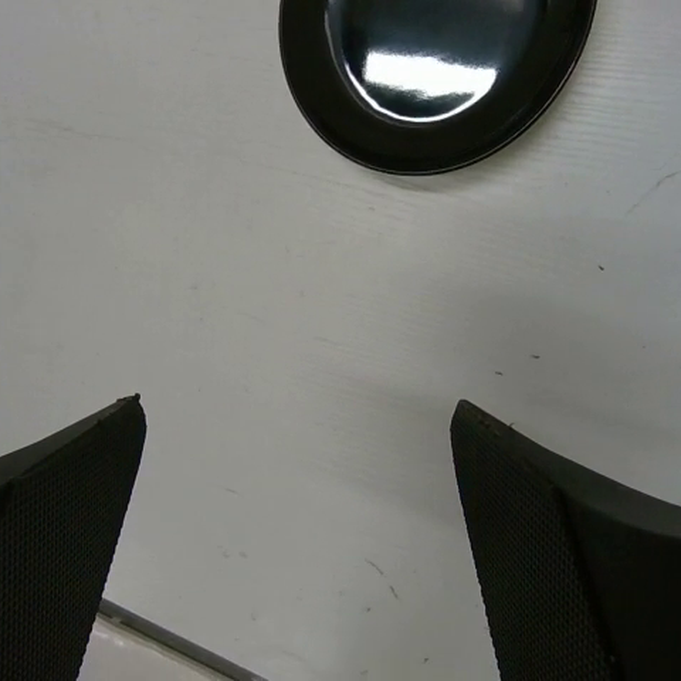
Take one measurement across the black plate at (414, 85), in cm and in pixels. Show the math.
Actual size ≈ 13.4 cm
Opposite edges: (290, 87), (561, 87)
Size in the image = 561 - 290 = 271 px
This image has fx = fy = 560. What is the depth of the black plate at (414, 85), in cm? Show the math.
Depth = focal length * actual size / size in the image = 560 * 13.4 / 271 = 27.7 cm
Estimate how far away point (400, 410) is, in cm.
34.5
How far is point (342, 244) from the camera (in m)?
0.332
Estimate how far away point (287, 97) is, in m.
0.321
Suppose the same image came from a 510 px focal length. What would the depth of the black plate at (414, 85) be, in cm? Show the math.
Depth = focal length * actual size / size in the image = 510 * 13.4 / 271 = 25.2 cm
